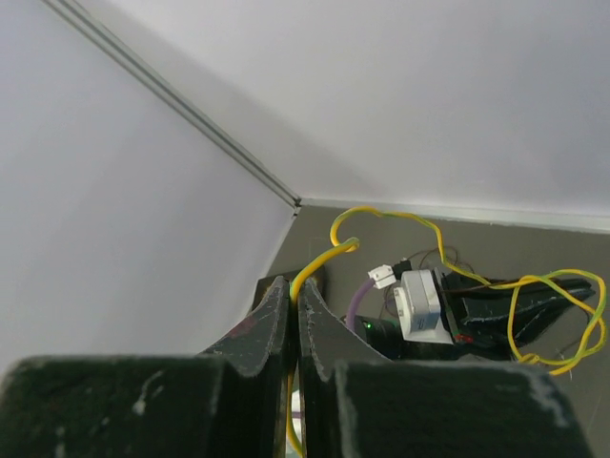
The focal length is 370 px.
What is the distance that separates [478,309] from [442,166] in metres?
0.375

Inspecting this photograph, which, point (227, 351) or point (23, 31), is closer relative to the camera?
point (227, 351)

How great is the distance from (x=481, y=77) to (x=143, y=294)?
2.575ft

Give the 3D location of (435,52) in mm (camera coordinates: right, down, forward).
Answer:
(157, -216, 448)

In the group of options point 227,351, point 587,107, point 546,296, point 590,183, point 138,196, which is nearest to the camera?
point 227,351

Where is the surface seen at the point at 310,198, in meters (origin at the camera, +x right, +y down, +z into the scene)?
(0.015, -0.094, 1.057)

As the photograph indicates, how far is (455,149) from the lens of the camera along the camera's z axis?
59.0 cm

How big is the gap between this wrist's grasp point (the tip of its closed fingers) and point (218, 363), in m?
0.115

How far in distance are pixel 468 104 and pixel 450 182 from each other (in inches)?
8.00

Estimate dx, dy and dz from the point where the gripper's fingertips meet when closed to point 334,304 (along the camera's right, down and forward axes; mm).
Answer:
(65, 133, 642)

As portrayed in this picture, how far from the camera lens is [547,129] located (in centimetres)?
47.2

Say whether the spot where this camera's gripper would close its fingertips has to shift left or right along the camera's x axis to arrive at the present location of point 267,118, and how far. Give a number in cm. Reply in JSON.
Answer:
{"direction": "left", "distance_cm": 7.4}

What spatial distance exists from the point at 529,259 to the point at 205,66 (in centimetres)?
65.7

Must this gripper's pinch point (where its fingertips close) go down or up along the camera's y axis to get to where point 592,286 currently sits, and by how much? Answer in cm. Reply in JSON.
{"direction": "down", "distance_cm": 5.6}

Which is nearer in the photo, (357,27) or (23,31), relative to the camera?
(357,27)

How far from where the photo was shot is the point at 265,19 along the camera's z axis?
52.2 cm

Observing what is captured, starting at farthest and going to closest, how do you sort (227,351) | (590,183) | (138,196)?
1. (138,196)
2. (590,183)
3. (227,351)

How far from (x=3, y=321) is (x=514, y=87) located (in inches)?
35.79

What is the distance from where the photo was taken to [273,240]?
1088 mm

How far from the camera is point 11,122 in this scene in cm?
65.5

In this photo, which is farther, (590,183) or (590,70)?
(590,183)

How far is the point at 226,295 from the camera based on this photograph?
100.3cm

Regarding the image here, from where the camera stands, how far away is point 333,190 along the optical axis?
37.31 inches

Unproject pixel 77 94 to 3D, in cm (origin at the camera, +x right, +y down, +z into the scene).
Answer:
(-44.1, -26.6, 71.6)

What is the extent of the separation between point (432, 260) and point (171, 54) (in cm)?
63.3

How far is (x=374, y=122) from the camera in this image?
0.624 m

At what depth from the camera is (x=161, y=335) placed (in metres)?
0.896
